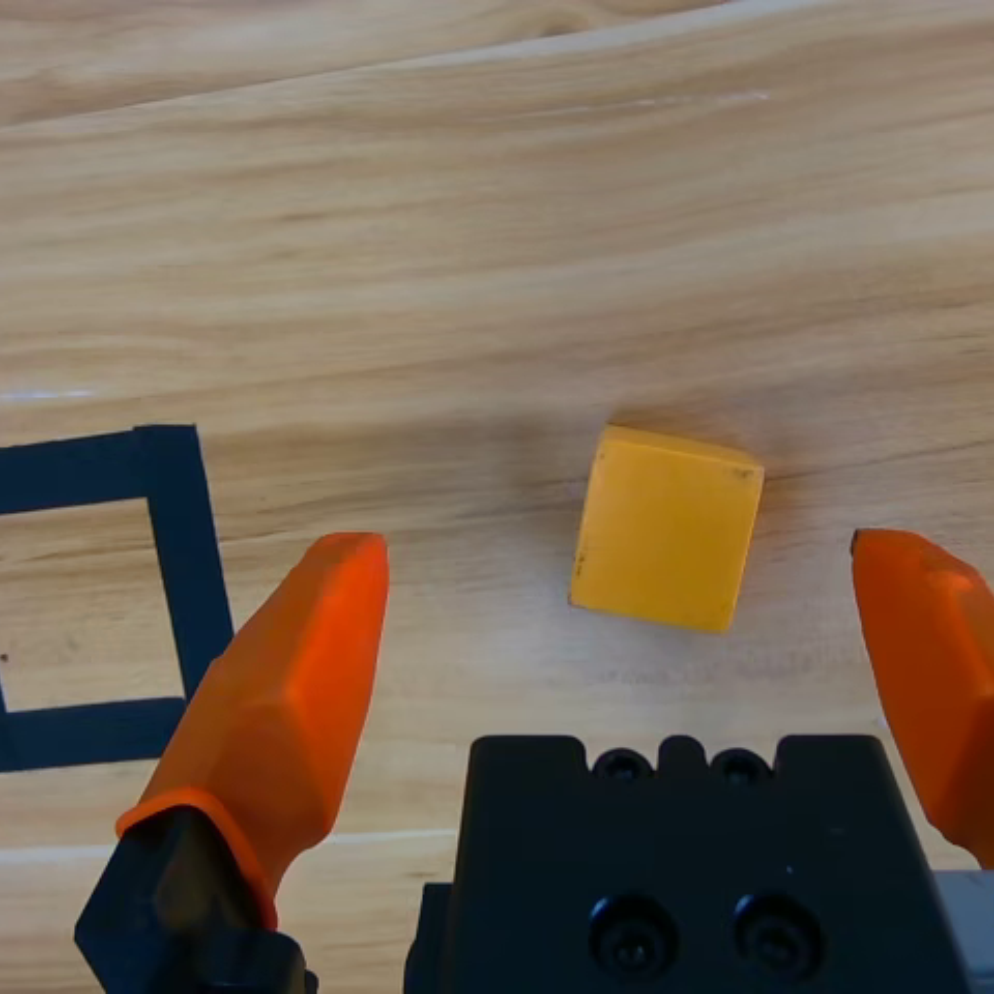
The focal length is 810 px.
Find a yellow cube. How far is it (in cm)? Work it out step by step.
Location: (674, 502)
Edge pixels: (585, 513), (747, 546)
Span in the image = sqrt((747 - 585)**2 + (546 - 513)**2) = 165 px
Physical span ~ 3.8 cm
Distance = focal length * physical span / span in the image = 810 * 3.8 / 165 = 18.7 cm
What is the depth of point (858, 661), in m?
0.23
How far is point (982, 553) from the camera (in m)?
0.22
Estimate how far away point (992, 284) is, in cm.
20.6
